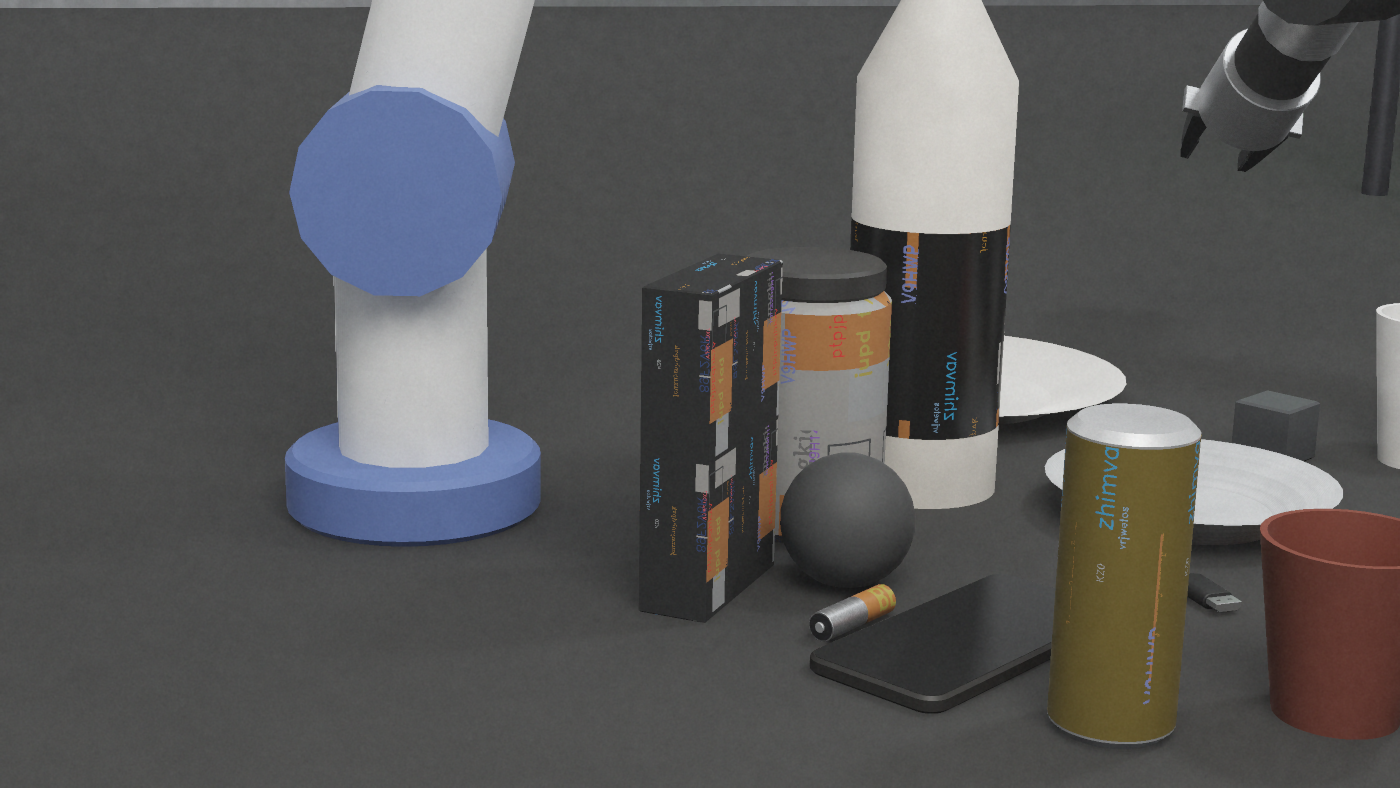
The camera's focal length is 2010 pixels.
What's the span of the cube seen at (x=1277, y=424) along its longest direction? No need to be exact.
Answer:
End to end, the cube seen at (x=1277, y=424) spans about 50 millimeters.
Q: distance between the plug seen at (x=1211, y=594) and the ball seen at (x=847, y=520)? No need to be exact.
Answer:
From the plug seen at (x=1211, y=594) to the ball seen at (x=847, y=520) it is 182 millimeters.
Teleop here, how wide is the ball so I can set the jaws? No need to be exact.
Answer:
In reality, the ball is 65 millimeters wide.
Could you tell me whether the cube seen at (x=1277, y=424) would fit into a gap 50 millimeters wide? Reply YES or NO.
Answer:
YES
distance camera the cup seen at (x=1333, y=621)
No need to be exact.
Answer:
Relative to the camera, the cup seen at (x=1333, y=621) sits at a depth of 815 millimeters.
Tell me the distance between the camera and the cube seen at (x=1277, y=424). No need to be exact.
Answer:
In this image, the depth of the cube seen at (x=1277, y=424) is roughly 1195 millimeters.
